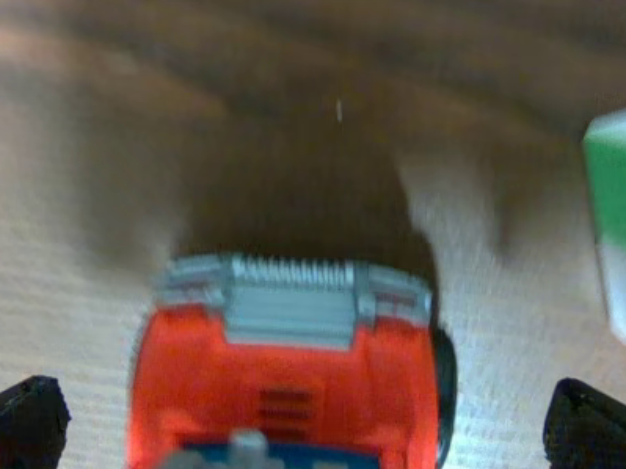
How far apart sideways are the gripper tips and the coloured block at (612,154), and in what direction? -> My estimate is 6.3 centimeters right.
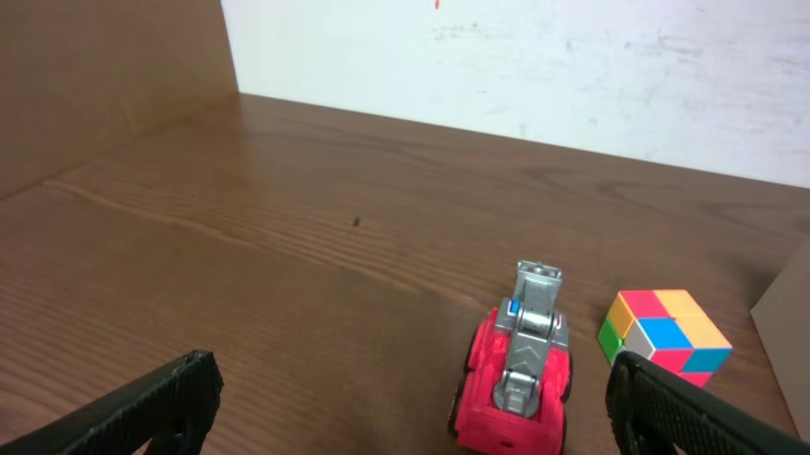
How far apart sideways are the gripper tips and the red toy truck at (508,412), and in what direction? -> My estimate is 5.2 centimeters right.
